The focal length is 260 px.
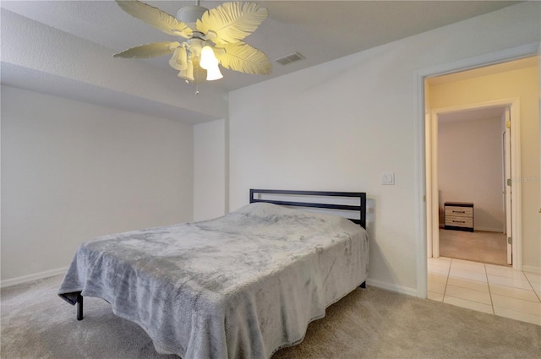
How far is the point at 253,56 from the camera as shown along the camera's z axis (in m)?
1.88

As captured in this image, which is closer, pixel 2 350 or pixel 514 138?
pixel 2 350

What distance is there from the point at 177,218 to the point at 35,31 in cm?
293

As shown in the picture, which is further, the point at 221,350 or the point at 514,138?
the point at 514,138

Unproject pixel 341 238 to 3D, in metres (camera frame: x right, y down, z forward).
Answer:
(0.61, 0.51, 2.21)

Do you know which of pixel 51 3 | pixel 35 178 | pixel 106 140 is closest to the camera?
pixel 51 3

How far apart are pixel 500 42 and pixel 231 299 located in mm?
2859

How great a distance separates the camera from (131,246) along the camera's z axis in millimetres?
1874

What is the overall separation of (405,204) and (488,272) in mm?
1638

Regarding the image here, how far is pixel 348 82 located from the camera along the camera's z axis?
294 cm

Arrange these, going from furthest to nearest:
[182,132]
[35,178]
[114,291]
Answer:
[182,132]
[35,178]
[114,291]

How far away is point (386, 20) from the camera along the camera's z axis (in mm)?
2275

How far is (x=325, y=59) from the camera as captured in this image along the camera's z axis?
118 inches

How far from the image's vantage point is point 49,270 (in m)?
3.02

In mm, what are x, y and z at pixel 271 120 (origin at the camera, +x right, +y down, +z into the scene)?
(18, -834, 3635)

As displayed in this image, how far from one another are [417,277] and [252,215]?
1.80 meters

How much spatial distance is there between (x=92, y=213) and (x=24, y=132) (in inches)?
46.0

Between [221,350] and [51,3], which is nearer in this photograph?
[221,350]

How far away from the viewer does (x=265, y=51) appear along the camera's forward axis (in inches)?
110

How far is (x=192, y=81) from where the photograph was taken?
6.46ft

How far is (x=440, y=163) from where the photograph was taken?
6.17 meters

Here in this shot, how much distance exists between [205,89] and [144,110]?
91 centimetres

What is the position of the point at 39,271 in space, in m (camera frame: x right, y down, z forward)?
(-2.64, 1.05, 2.95)
